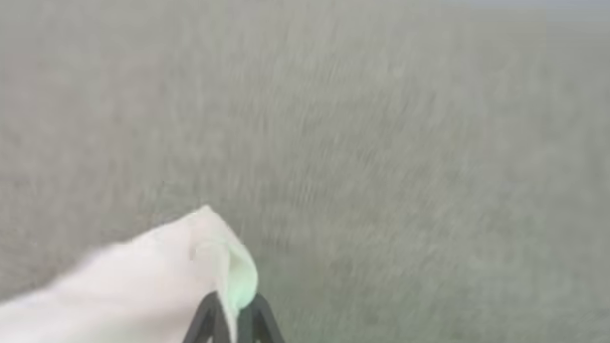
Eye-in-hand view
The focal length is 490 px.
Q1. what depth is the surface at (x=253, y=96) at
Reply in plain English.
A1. The surface at (x=253, y=96) appears at a camera distance of 19.6 cm.

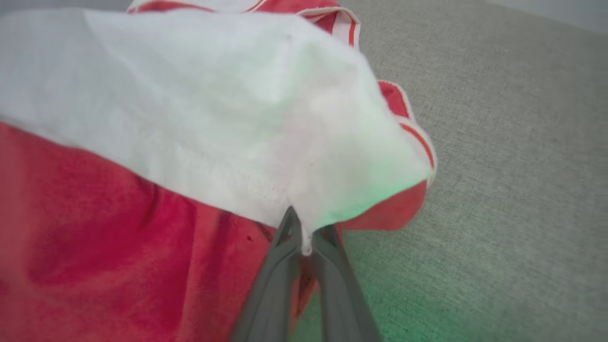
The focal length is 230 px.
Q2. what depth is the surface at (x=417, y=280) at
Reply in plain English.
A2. The surface at (x=417, y=280) appears at a camera distance of 9.9 cm.

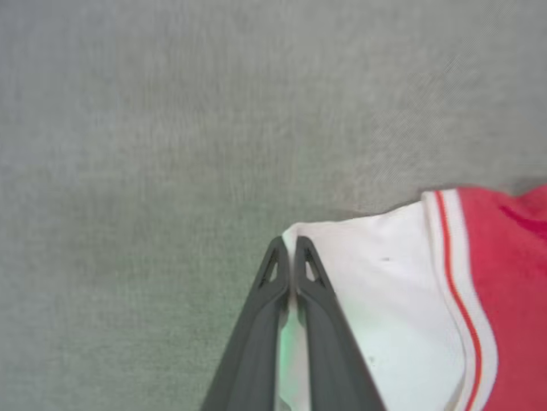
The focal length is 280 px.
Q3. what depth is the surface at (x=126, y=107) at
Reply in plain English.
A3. The surface at (x=126, y=107) appears at a camera distance of 17.8 cm.

